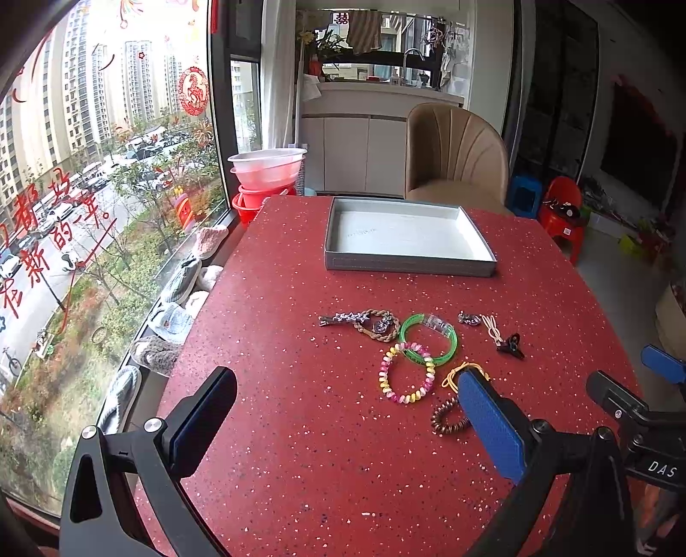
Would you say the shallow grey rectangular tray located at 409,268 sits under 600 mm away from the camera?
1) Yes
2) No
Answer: 1)
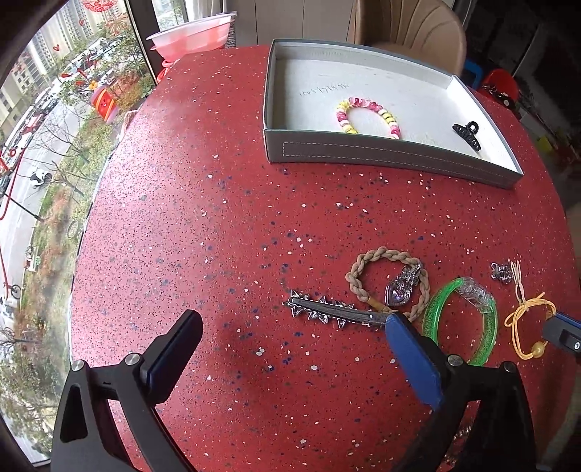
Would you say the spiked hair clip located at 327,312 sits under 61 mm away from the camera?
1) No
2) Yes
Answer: 1)
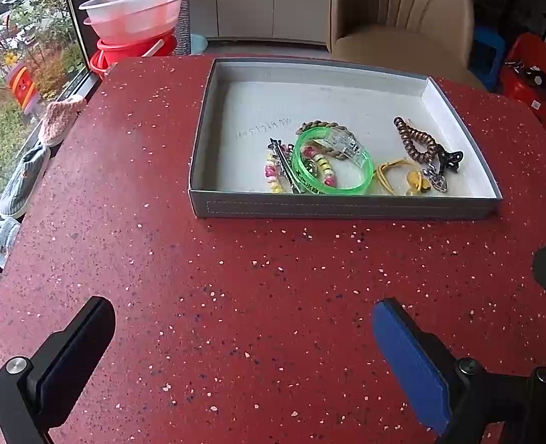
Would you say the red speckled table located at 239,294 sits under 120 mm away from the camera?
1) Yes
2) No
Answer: 2)
